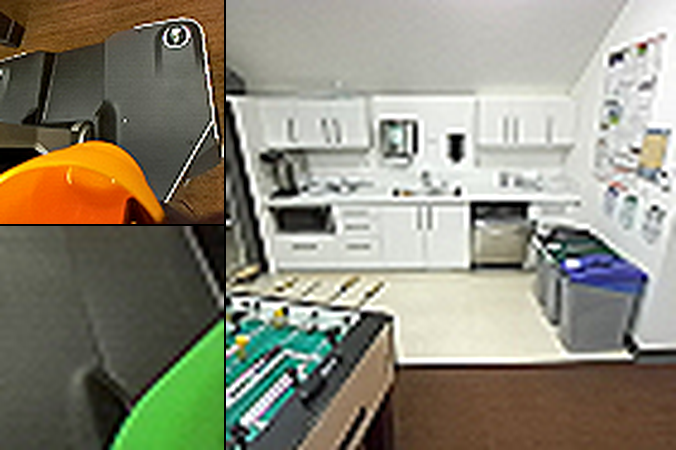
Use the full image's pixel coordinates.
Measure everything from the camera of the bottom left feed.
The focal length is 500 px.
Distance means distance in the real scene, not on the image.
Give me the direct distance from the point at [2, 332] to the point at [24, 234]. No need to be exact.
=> 11 centimetres
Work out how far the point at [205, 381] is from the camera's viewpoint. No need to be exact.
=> 14 centimetres
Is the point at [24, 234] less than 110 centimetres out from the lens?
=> yes
